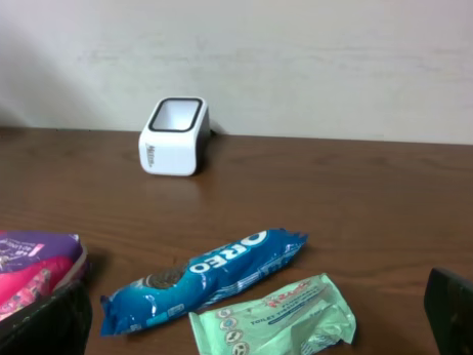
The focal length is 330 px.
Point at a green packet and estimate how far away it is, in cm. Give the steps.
Pixel: (260, 333)
Endpoints: (199, 351), (348, 306)
Apparent span = √((348 − 199)² + (351 − 306)²) = 156 px
Real span ≈ 11.6 cm
Distance from the camera = focal length × real span ÷ apparent span = 330 × 11.6 ÷ 156 = 24.5 cm
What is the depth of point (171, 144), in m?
0.475
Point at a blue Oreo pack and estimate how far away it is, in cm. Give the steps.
Pixel: (178, 290)
Endpoints: (105, 319), (306, 239)
Apparent span = √((306 − 105)² + (319 − 239)²) = 216 px
Real span ≈ 19.0 cm
Distance from the camera = focal length × real span ÷ apparent span = 330 × 19.0 ÷ 216 = 29.0 cm
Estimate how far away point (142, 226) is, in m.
0.398
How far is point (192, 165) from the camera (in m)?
0.486
